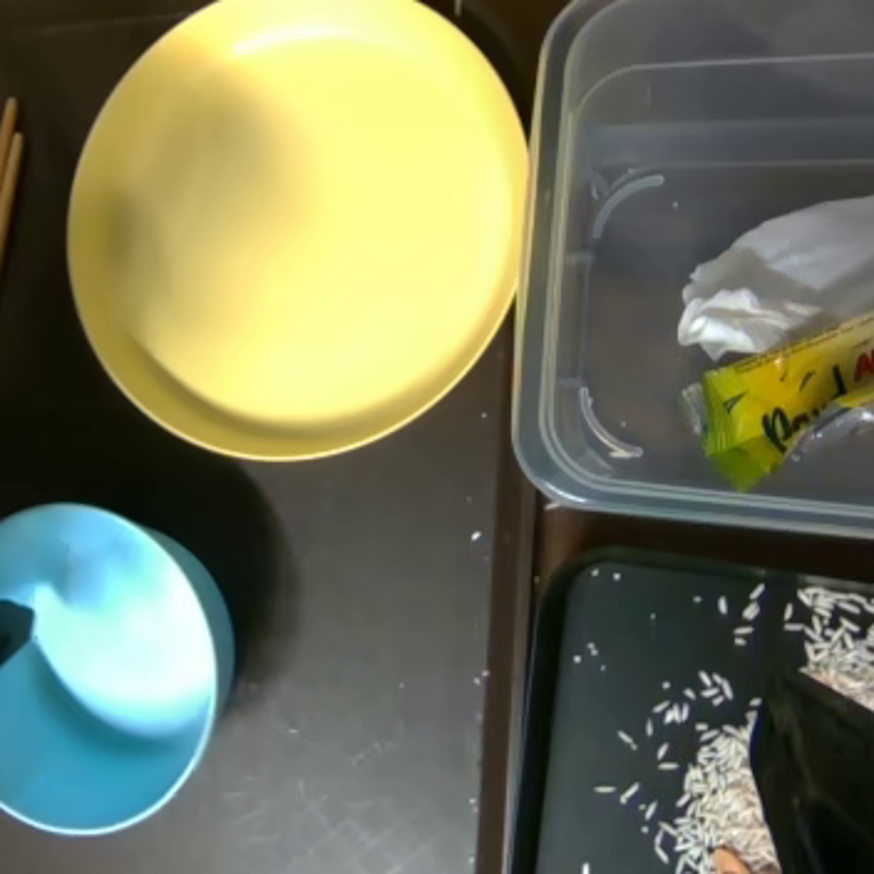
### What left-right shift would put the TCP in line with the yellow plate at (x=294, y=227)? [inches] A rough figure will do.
About 1 in to the left, I think.

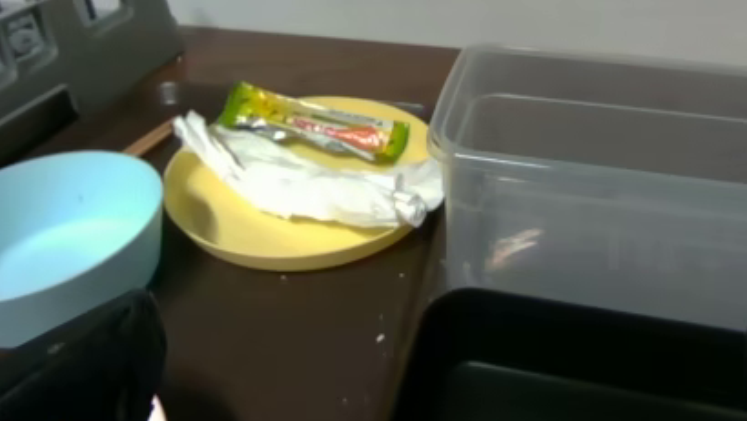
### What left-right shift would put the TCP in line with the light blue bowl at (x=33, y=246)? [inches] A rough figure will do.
About 10 in to the left, I think.

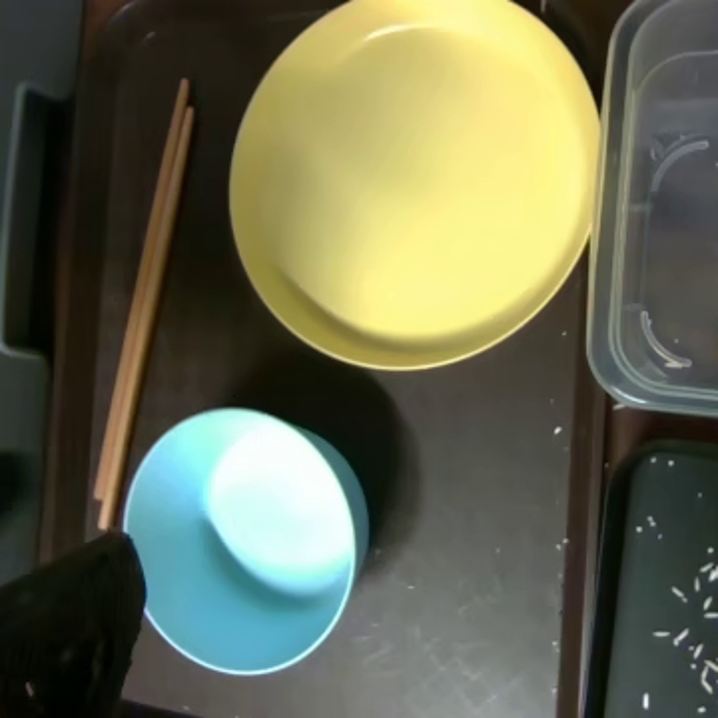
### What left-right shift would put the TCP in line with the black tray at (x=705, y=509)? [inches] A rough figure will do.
About 4 in to the right, I think.

